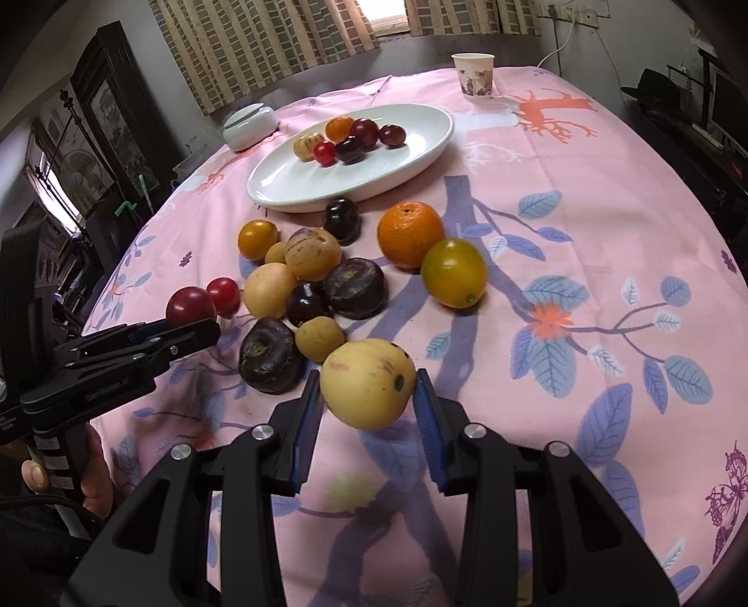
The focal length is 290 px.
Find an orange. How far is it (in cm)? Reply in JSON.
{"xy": [409, 228], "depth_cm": 17.5}
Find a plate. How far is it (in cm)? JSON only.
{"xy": [286, 184], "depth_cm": 32.8}
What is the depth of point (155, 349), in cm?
12.6
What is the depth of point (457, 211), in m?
0.218
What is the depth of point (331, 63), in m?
0.888
